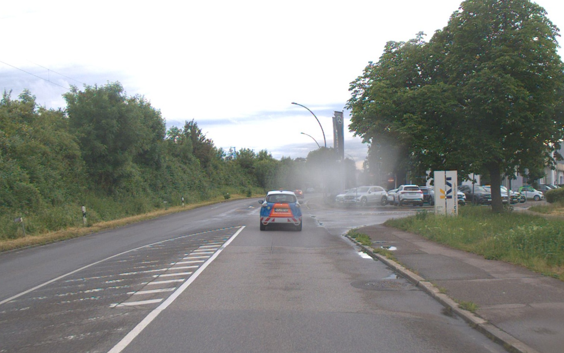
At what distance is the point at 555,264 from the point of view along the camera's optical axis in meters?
11.8

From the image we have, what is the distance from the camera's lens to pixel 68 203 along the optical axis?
1316 inches

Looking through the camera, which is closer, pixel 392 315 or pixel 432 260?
pixel 392 315

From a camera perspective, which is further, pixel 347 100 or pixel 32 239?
pixel 347 100

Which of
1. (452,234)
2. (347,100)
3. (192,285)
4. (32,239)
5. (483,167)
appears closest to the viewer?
(192,285)

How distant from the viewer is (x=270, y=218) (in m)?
23.4

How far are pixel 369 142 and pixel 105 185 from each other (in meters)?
20.5

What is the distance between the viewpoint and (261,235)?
20932 millimetres

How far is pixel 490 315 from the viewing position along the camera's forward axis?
7295 millimetres

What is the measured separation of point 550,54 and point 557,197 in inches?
546

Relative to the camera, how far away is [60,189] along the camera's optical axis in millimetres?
32634

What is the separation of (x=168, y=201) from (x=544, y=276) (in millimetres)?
43484

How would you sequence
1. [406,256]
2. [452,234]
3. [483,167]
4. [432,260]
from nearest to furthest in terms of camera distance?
[432,260], [406,256], [452,234], [483,167]

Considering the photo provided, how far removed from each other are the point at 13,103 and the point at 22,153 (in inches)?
324

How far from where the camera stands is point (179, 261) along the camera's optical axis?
43.2ft

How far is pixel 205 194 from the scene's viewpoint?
243 ft

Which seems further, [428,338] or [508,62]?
[508,62]

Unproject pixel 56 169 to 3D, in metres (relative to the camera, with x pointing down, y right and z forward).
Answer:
(-0.35, -12.64, 34.06)

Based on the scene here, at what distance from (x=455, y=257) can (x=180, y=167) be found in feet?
189

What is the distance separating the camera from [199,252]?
15.1 meters

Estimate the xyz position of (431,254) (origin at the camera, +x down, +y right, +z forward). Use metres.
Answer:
(1.69, 3.43, 13.71)

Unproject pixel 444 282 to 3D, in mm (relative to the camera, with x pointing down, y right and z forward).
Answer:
(1624, 2615, 9618)

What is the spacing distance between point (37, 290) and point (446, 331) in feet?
21.3
